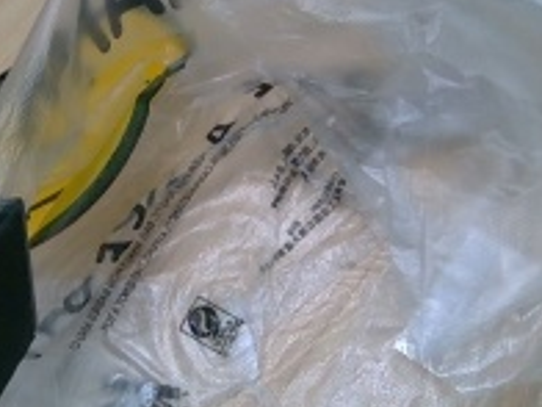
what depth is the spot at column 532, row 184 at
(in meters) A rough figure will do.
Its depth is about 0.20 m.
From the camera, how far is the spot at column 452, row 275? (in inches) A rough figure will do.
Approximately 8 in.
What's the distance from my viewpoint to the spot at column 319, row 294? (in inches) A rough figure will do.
About 8 in.
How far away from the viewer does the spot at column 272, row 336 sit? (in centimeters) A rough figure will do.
Its depth is about 21 cm.
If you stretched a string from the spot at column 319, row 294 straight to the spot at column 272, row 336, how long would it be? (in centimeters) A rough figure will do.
Around 2 cm, point to point.
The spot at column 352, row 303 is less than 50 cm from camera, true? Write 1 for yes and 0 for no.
1
